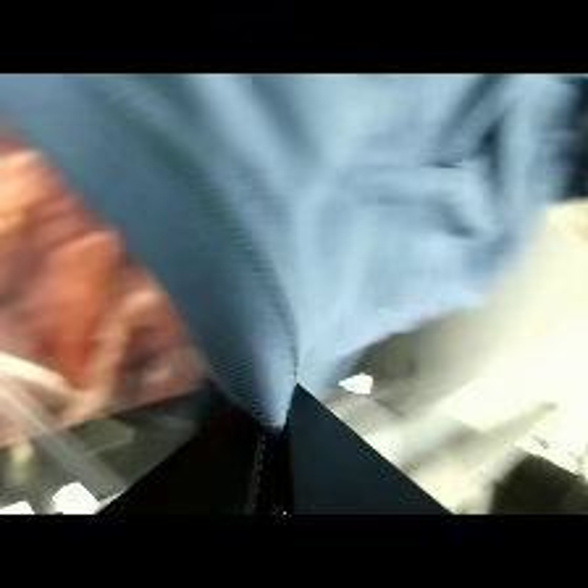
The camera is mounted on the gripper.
Would you say the spot at <560, 497> sits under 120 cm away from the camera?
Yes.

delta depth the spot at <549, 473> vs the spot at <353, 486>, in centimeters? Number only.
49

Estimate depth: the spot at <371, 494>. Report lengths in centimeters. Number only.
12

